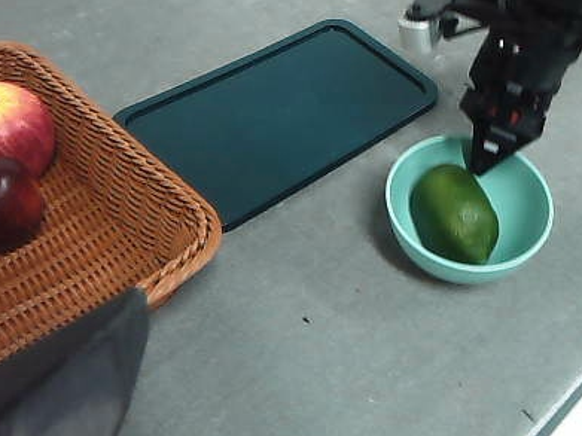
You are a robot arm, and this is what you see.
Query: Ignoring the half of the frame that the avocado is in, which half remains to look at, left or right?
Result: Left
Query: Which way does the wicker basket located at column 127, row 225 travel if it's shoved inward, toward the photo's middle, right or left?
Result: Right
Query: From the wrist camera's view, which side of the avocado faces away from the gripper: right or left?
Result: Right
